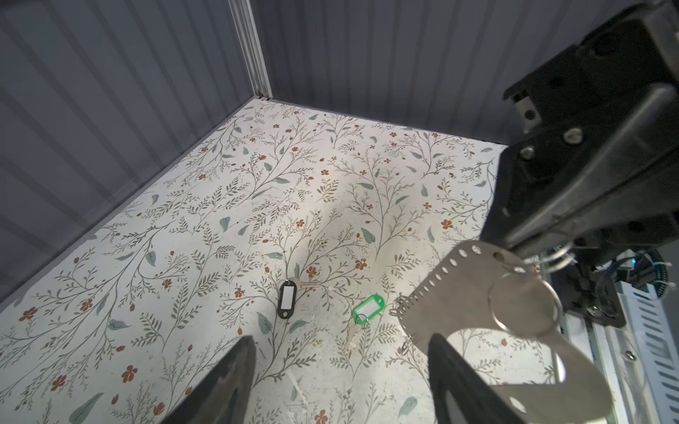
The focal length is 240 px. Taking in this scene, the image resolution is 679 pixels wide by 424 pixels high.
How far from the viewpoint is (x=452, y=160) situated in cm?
50.3

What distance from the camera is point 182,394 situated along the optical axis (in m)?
0.273

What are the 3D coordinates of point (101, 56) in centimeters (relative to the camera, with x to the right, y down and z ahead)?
(-40.1, -24.5, 40.0)

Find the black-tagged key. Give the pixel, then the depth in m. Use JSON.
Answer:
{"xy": [287, 301], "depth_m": 0.330}

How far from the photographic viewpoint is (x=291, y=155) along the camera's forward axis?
53.1 centimetres

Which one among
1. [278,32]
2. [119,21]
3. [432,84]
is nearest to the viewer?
[119,21]

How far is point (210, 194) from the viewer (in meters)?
0.465

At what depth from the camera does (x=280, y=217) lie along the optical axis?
0.425 m

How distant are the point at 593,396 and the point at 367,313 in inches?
9.40

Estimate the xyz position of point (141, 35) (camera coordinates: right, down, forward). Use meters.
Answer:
(-0.370, -0.308, 0.444)

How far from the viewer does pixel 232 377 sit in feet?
0.248

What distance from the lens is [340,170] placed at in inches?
19.59

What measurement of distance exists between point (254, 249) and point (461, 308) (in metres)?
0.341

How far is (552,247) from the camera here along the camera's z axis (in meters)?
0.094

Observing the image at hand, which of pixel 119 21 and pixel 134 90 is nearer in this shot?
pixel 119 21

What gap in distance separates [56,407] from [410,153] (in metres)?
0.630

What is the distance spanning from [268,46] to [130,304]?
2.138 feet

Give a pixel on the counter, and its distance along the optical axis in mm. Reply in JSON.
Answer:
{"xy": [220, 220], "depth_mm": 427}

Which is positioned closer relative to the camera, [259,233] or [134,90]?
[259,233]
